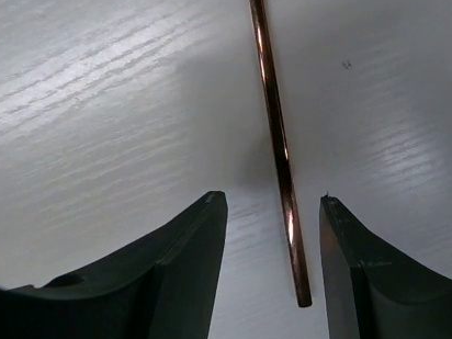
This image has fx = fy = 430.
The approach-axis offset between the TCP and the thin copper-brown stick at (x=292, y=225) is 0.009 meters.
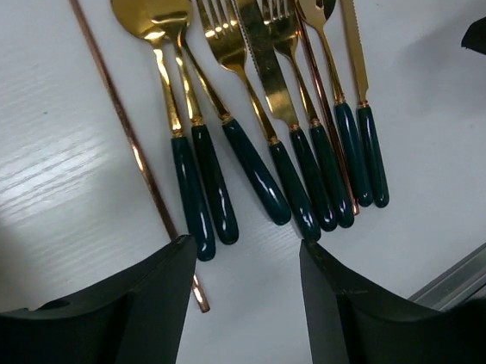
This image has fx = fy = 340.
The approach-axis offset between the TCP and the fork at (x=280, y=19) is 0.157 meters.
